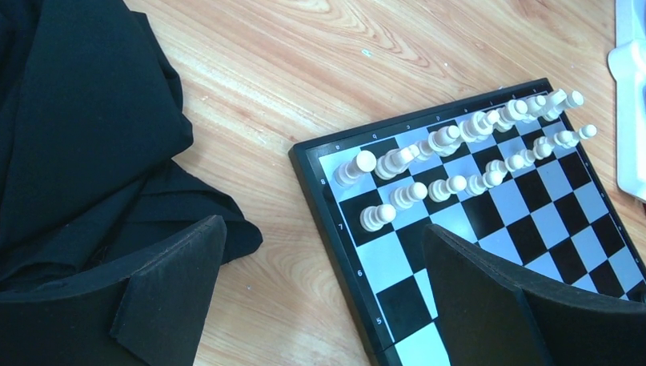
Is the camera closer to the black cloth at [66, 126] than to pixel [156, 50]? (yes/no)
Yes.
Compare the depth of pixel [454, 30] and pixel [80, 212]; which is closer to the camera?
Closer: pixel [80, 212]
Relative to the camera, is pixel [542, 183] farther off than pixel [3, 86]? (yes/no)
Yes.
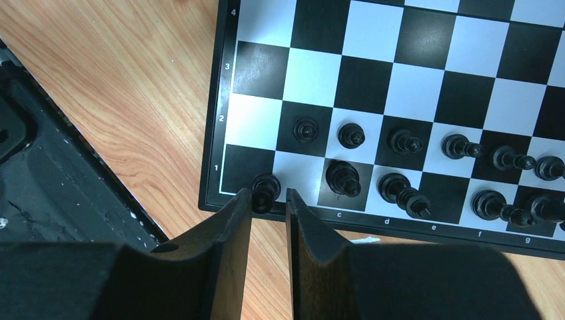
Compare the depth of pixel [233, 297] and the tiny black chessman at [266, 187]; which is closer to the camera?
Closer: pixel [233, 297]
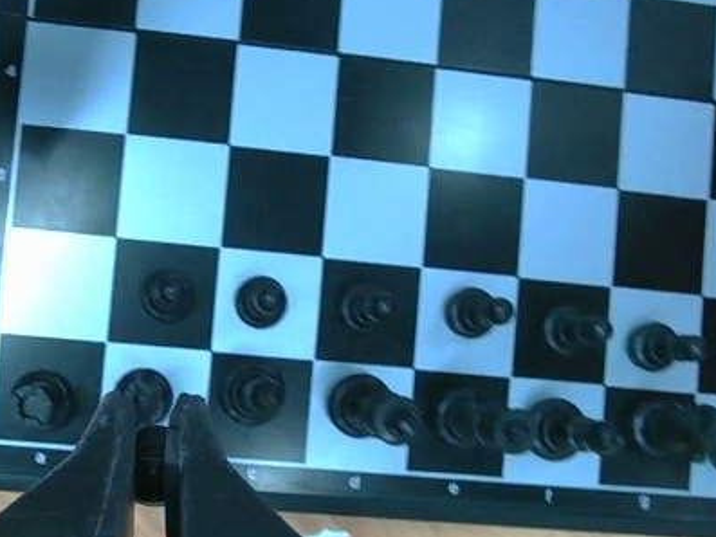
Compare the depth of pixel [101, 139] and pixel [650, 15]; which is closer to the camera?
Closer: pixel [101, 139]
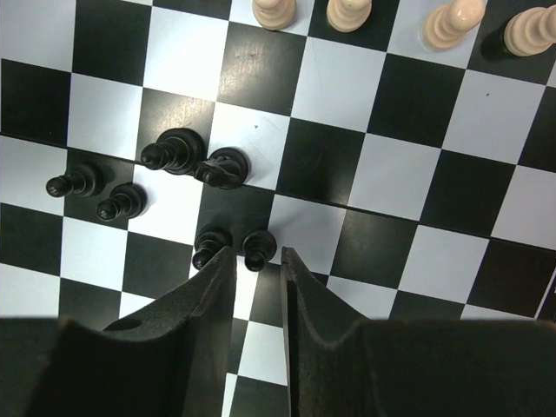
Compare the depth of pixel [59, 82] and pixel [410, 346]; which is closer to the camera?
Closer: pixel [410, 346]
